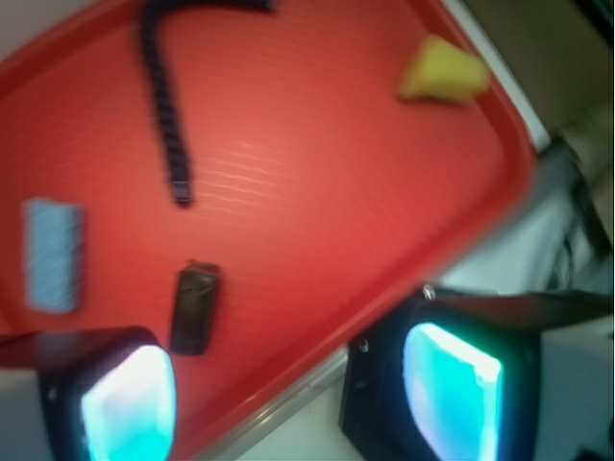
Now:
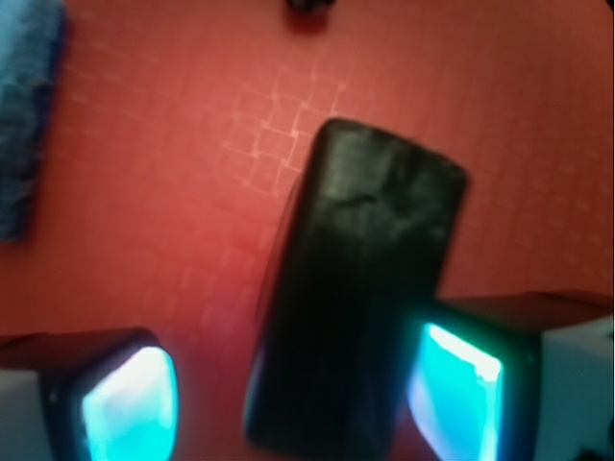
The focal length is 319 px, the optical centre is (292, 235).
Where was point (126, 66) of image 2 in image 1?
[112, 214]
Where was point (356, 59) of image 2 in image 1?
[215, 203]
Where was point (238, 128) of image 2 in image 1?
[166, 239]
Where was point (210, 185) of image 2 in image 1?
[157, 264]
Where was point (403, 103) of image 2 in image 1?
[236, 220]
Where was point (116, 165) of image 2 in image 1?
[114, 260]
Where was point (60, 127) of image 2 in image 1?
[84, 245]
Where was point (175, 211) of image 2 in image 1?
[142, 277]
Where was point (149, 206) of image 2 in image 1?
[131, 276]
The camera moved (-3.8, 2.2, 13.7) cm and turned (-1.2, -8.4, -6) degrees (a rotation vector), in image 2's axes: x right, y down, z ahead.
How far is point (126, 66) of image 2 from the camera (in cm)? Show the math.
In image 1: (112, 214)
Lens distortion: too large to triangulate
Estimated depth ~ 9.4 cm
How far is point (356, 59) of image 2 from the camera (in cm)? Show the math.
In image 1: (215, 203)
Lens distortion: small
Without the rotation = (215, 203) rotated by (1.2, 8.4, 6) degrees = (267, 192)
Disparity in y = 192 - 59 = 133 px
Pixels from centre = 192 - 235 = -43 px
Depth = (focal length * move down - pixels from centre * move ahead) / disparity = (319 * 2.2 - (-43) * 13.7) / 133 = (701.8 - (-589.1)) / 133 = 1290.9 / 133 = 9.7 cm
